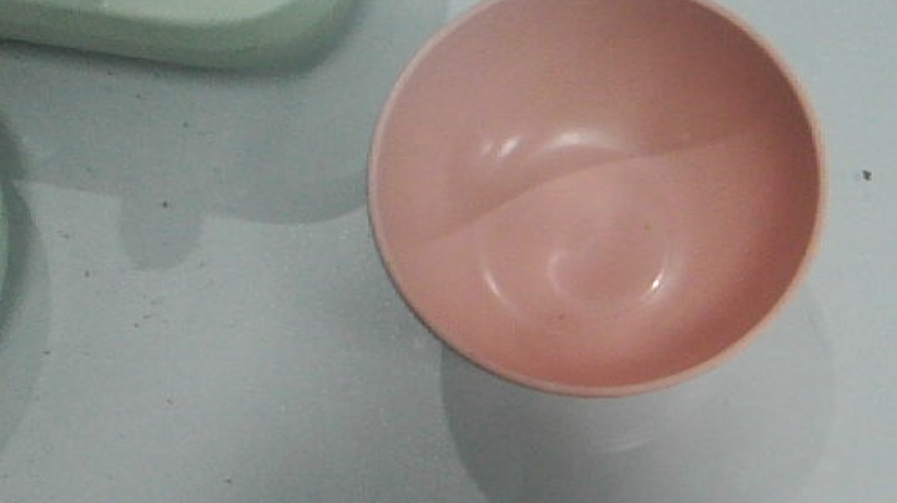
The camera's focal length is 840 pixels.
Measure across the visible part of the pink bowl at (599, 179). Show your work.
Physical size ≈ 12.6 cm
Opposite edges: (443, 31), (748, 336)
Size in the image = √((748 - 443)² + (336 - 31)²) = 431 px
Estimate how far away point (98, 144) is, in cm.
32.0
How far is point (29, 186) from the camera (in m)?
0.316
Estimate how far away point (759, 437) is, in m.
0.286
